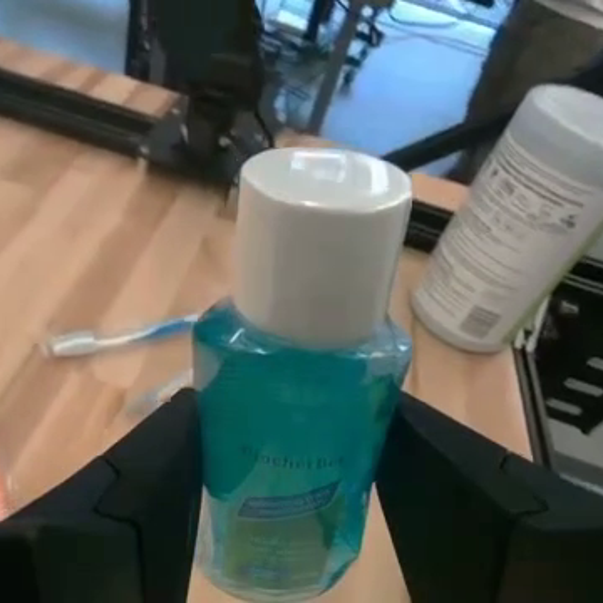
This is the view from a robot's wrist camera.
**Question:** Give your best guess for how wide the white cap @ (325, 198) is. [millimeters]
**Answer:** About 22 millimetres.

